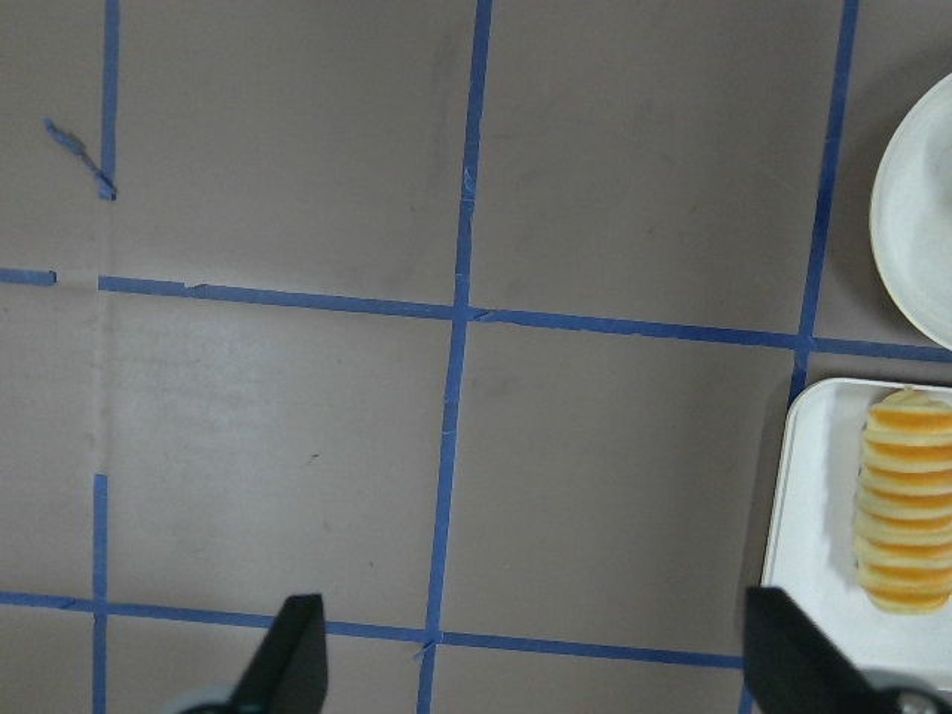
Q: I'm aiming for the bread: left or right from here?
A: right
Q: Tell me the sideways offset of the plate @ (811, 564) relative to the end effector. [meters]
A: 0.223 to the right
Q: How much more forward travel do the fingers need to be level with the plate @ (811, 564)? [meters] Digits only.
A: 0.324
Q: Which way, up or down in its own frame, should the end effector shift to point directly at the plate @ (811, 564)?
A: down
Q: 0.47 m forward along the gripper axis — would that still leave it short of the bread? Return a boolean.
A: false
